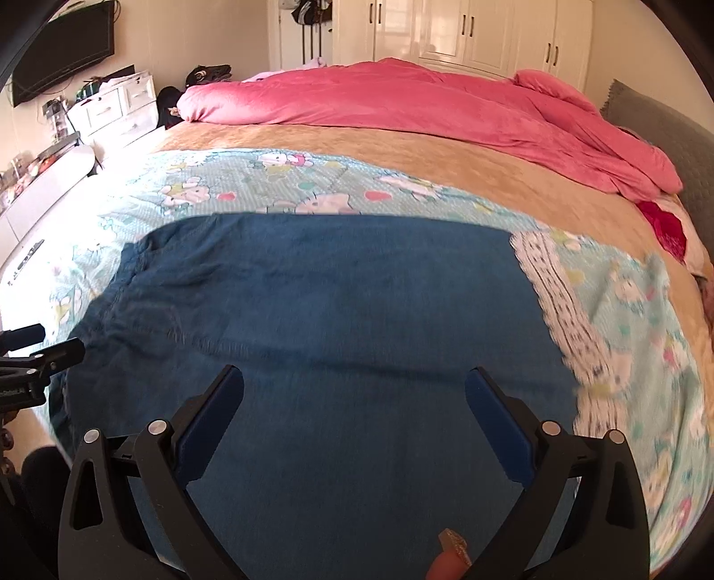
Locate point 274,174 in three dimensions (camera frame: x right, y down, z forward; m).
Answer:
(-0.124, -0.185, 0.384)

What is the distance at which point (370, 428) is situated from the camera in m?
0.153

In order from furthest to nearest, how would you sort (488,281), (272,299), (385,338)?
(488,281), (272,299), (385,338)

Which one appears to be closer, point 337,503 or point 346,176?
point 337,503

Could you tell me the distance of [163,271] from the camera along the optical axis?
234 millimetres

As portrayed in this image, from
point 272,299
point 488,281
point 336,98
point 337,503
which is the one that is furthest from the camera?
point 336,98

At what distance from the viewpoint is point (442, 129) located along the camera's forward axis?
546mm

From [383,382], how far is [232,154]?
1.669ft

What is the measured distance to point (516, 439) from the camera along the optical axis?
62mm

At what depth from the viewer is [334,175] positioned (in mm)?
373

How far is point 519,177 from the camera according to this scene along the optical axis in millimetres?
447

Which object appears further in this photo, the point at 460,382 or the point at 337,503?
the point at 460,382

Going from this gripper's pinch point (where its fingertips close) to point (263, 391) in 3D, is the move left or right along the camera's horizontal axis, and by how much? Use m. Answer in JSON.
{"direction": "left", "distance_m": 0.061}

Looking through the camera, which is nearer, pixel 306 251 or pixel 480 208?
pixel 306 251

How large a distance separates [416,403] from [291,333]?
0.101m

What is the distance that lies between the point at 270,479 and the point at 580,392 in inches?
9.57

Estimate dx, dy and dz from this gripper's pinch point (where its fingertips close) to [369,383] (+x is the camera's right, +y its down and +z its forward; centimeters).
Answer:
(0.9, 2.2, 4.3)

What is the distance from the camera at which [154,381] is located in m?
0.161

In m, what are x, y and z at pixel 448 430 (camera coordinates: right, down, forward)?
(0.059, 0.086, 0.150)

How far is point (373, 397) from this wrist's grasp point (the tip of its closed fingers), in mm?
49

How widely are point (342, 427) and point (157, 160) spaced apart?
0.699 metres

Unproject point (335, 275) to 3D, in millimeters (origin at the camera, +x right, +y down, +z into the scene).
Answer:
(-16, -15, 237)

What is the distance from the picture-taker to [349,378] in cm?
17.5

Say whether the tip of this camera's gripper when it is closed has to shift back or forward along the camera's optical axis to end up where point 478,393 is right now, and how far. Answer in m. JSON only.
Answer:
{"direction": "back", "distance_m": 0.037}

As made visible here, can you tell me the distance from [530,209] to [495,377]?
1.046 ft

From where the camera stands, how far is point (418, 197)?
1.112ft

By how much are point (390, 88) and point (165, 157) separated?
0.579 m
